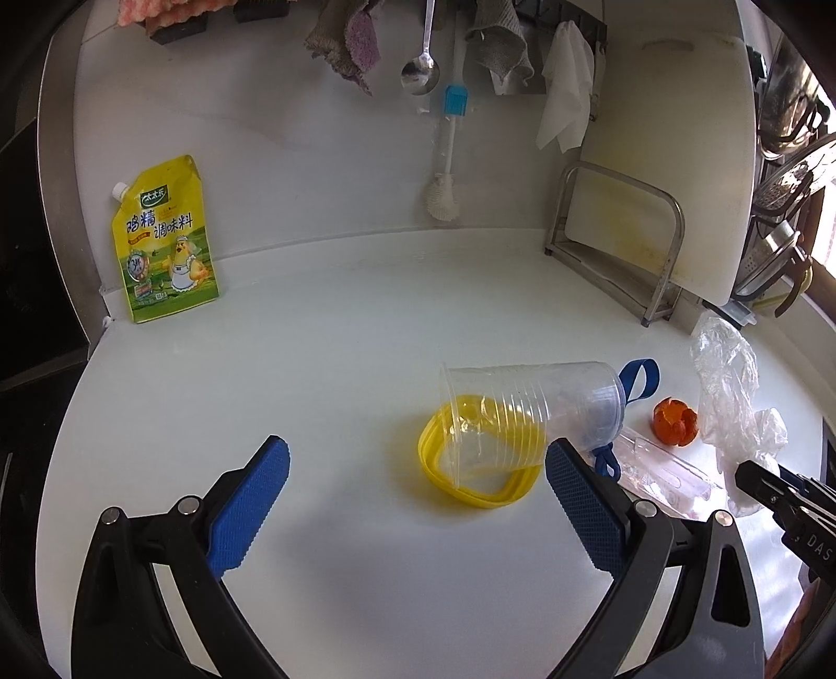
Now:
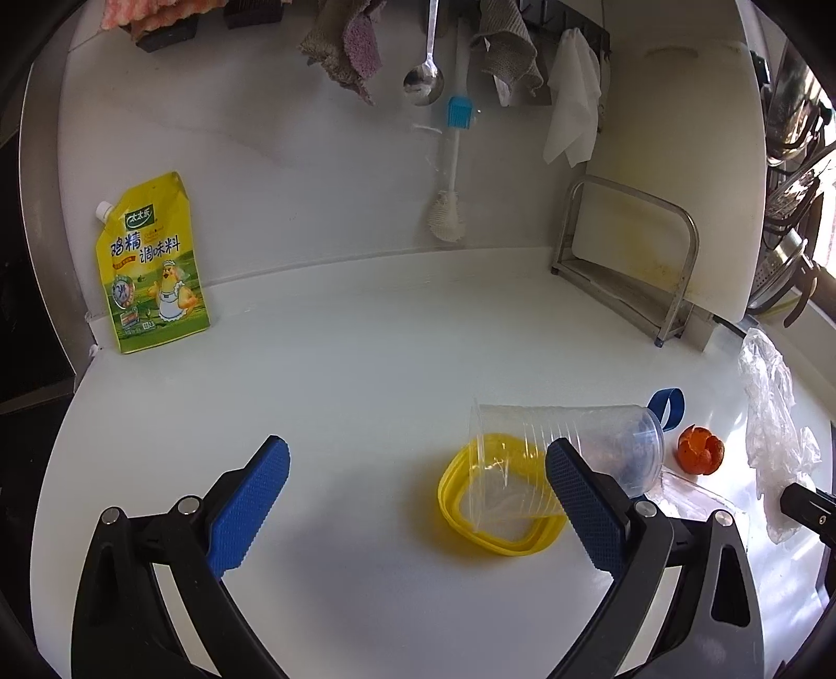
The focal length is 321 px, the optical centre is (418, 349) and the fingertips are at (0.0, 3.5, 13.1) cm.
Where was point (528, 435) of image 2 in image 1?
[497, 396]
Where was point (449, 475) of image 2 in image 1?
[429, 431]
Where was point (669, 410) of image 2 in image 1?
[644, 380]
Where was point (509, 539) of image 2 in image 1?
[488, 492]
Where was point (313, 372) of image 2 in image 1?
[313, 339]
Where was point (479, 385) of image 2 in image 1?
[463, 352]
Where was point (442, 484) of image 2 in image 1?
[421, 443]
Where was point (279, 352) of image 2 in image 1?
[283, 319]
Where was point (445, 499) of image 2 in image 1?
[425, 457]
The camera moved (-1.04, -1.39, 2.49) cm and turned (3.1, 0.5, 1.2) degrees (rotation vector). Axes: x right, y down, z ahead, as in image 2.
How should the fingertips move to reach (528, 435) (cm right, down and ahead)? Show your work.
In image 1: (497, 396)
Lens distortion: too large to triangulate
Estimated depth ≈ 12.9 cm
Right of the camera ≈ 4.8 cm
Down from the camera ≈ 3.7 cm
Offset = (right, down, depth) - fingertips = (4.8, 3.7, 12.9) - (0.0, 3.5, 13.1) = (4.8, 0.2, -0.2) cm
Between the fingers? maybe
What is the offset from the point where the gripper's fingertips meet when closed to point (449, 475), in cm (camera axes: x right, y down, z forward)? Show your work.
In image 1: (429, 431)
Lens distortion: too large to triangulate
Estimated depth ≈ 17.3 cm
Right of the camera ≈ 1.8 cm
Down from the camera ≈ 7.2 cm
Offset = (right, down, depth) - fingertips = (1.8, 7.2, 17.3) - (0.0, 3.5, 13.1) = (1.8, 3.7, 4.2) cm
Between the fingers? no
